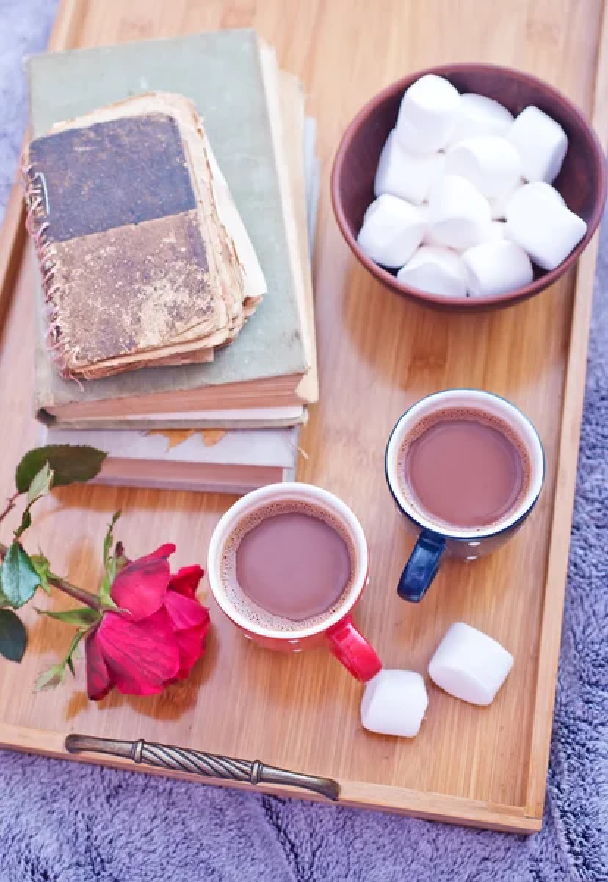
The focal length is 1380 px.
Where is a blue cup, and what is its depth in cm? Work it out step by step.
Pixel: (454, 534)
Edge pixels: (417, 601), (491, 393)
Size in pixels = sqrt((491 - 417)^2 + (601 - 393)^2) = 221 px
Actual size ≈ 10.9 cm
Depth = focal length * actual size / size in pixels = 1380 * 10.9 / 221 = 68.1 cm
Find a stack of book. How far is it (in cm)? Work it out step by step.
Pixel: (175, 259)
Edge pixels: (162, 43), (193, 488)
Size in pixels = sqrt((193 - 162)^2 + (488 - 43)^2) = 446 px
Actual size ≈ 23.7 cm
Depth = focal length * actual size / size in pixels = 1380 * 23.7 / 446 = 73.3 cm
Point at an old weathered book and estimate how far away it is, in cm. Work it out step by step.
Pixel: (256, 202)
Edge pixels: (179, 40), (221, 422)
Size in pixels = sqrt((221 - 179)^2 + (422 - 40)^2) = 384 px
Actual size ≈ 20.9 cm
Depth = focal length * actual size / size in pixels = 1380 * 20.9 / 384 = 75.1 cm
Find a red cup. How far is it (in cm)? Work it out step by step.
Pixel: (322, 628)
Edge pixels: (248, 494), (362, 681)
Size in pixels = sqrt((362 - 248)^2 + (681 - 494)^2) = 219 px
Actual size ≈ 10.7 cm
Depth = focal length * actual size / size in pixels = 1380 * 10.7 / 219 = 67.4 cm
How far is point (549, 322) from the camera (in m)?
0.763
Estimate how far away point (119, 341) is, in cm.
70.3
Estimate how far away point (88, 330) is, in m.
0.707
